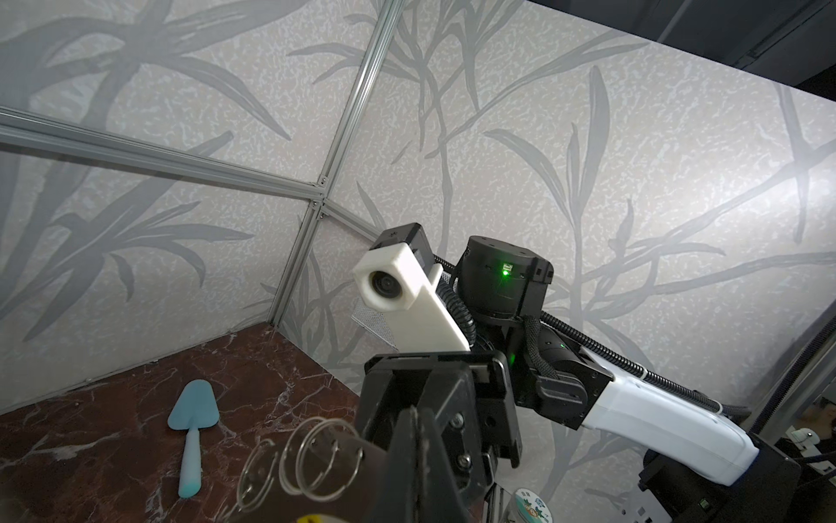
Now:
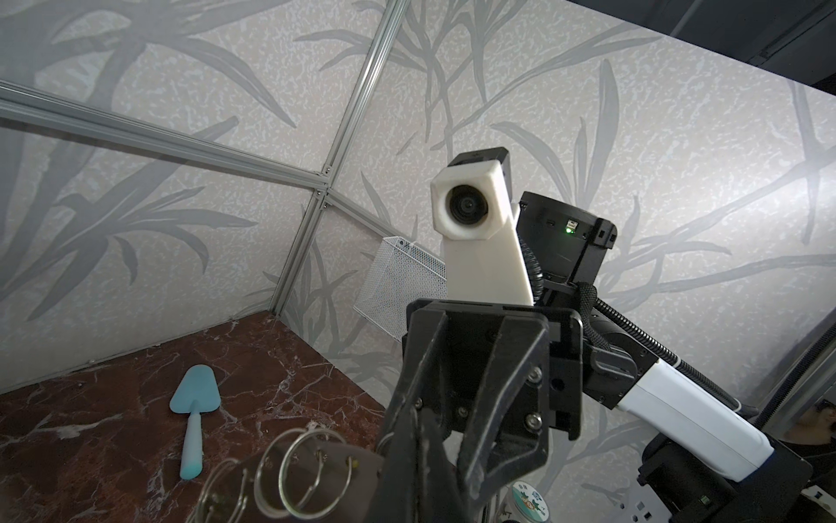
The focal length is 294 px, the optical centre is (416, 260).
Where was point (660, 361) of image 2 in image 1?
moved
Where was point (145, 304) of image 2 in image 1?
[142, 320]
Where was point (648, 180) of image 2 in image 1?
[640, 183]
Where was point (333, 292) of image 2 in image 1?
[331, 301]
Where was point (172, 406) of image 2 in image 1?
[170, 423]
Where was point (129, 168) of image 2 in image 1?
[124, 186]
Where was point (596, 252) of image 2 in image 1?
moved
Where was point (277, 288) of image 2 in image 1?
[275, 299]
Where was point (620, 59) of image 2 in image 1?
[609, 65]
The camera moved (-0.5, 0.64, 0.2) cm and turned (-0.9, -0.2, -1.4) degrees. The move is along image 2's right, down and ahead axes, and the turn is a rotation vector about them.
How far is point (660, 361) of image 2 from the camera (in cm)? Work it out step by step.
Same point in image 1: it moved, so can't triangulate
Estimated depth ≈ 23.4 cm
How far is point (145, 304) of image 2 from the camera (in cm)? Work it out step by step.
Same point in image 1: (142, 320)
Lens distortion: small
Corrected for the turn = (142, 320) rotated by (0.9, 0.2, 1.4) degrees = (143, 308)
Parallax in y = 308 - 304 = 4 px, too small to triangulate
Estimated depth ≈ 55.2 cm
